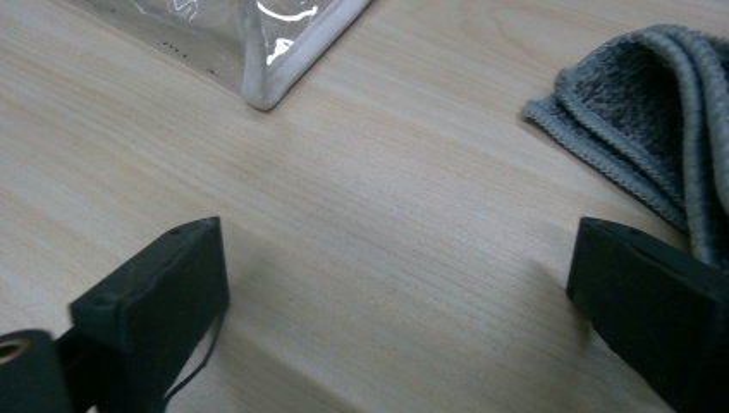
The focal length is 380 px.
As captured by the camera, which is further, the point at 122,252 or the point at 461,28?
the point at 461,28

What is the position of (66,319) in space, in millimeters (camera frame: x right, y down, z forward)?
(-77, 29, 96)

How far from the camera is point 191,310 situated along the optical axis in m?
0.068

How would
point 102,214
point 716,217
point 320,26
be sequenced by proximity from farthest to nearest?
point 320,26 > point 102,214 > point 716,217

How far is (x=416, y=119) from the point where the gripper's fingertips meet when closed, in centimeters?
3.9

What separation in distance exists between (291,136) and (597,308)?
0.313 feet

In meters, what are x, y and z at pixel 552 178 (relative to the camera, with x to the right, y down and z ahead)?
(0.058, -0.009, 0.114)

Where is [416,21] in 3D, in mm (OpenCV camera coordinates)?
(21, -73, 148)

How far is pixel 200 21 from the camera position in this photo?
0.148 metres

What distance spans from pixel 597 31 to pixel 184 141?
159 millimetres

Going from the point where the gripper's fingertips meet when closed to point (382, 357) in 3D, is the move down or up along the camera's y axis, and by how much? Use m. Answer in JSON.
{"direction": "down", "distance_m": 0.030}

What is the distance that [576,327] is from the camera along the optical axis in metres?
0.094

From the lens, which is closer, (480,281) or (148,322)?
(148,322)

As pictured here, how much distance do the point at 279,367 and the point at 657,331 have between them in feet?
0.255

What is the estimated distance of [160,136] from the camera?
12.2 centimetres

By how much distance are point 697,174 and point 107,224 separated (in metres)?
0.158

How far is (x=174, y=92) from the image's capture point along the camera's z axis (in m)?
0.131

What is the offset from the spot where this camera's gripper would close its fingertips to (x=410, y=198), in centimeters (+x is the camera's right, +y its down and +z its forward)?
(0.5, -0.9, -0.1)

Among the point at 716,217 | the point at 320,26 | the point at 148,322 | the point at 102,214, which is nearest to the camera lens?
the point at 148,322

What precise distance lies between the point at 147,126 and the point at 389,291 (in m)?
0.097

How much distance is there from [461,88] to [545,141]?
0.111 feet

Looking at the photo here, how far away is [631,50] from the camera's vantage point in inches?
4.54

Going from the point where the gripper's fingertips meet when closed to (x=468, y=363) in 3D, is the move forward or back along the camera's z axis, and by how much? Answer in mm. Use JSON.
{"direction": "back", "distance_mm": 22}

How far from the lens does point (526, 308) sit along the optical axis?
96mm

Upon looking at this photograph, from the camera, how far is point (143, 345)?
0.185ft

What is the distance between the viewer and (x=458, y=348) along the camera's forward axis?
0.300 feet
